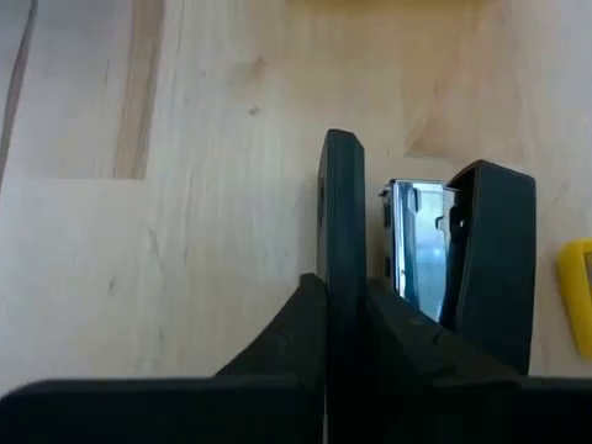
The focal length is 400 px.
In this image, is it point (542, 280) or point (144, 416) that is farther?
point (542, 280)

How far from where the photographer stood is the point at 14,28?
0.139 m

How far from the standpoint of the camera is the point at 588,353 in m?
0.124

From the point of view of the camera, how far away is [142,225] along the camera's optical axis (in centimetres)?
12.7

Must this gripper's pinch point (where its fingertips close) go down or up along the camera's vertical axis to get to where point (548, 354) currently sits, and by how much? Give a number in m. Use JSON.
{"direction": "down", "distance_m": 0.023}

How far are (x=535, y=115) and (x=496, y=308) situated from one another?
8.2cm

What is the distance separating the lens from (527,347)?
11.3 centimetres

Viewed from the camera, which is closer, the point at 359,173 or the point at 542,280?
the point at 359,173

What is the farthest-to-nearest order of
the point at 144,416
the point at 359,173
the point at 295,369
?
the point at 359,173, the point at 295,369, the point at 144,416

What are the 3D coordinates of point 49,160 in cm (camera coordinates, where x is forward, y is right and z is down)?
(12.9, -7.8, -1.9)

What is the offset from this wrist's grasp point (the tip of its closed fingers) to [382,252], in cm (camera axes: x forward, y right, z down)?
(2.1, 1.5, -1.0)

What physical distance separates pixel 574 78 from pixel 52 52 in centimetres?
19.3

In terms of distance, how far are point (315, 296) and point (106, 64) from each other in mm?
109

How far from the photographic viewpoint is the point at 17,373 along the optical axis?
0.114m

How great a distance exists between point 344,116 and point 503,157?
6.0 centimetres

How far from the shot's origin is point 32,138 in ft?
0.427

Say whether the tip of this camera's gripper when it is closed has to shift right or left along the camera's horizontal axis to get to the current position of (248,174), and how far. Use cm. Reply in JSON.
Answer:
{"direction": "left", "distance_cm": 2.9}

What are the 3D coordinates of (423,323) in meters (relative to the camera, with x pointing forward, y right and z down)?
(0.077, 0.025, 0.020)

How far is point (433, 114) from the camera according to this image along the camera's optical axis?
14.4cm

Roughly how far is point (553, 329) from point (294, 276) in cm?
8.9

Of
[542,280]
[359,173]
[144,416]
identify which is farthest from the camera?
[542,280]

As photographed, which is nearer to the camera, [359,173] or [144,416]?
[144,416]

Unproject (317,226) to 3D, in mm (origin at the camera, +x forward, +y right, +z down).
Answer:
(127, 7, 1)

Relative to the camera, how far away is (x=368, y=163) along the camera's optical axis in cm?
13.8

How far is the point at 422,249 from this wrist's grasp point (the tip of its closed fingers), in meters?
0.030

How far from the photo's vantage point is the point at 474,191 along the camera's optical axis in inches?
4.75

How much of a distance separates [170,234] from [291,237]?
0.125ft
